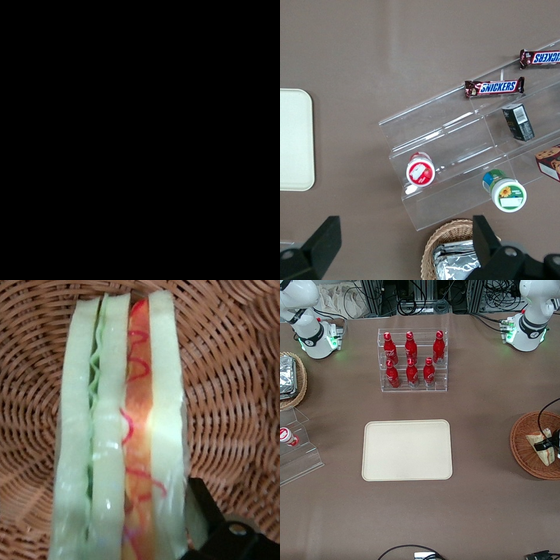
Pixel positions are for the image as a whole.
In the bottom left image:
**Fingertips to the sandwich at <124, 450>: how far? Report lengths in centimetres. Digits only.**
5.0

